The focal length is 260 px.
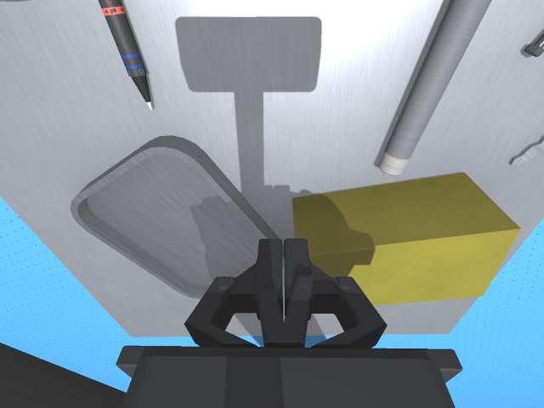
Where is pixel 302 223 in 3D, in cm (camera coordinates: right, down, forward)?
(1.8, 1.2, 15.8)

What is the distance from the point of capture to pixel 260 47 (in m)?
0.12

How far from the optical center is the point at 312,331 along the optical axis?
0.31 meters

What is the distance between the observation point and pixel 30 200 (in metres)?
0.19

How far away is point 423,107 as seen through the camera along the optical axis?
0.412 feet

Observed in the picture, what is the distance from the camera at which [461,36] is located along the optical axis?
107mm

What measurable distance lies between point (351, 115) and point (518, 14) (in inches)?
3.07

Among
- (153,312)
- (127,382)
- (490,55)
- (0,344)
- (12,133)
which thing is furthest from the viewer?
(127,382)

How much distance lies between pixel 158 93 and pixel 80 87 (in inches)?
1.59

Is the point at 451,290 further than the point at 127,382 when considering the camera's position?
No

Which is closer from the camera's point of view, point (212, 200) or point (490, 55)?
point (490, 55)

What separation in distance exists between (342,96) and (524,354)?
438mm

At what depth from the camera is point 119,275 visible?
9.58 inches

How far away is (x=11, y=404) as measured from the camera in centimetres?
33.9

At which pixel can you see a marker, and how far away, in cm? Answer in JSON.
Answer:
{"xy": [433, 80], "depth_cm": 11.8}

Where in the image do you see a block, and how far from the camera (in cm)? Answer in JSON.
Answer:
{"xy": [408, 238], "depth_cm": 13.4}

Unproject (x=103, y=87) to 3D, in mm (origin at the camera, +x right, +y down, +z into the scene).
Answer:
(-88, -61, 136)

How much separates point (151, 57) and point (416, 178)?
167 mm

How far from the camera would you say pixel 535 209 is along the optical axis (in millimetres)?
183

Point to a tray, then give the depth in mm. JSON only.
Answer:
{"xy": [173, 216], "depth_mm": 189}
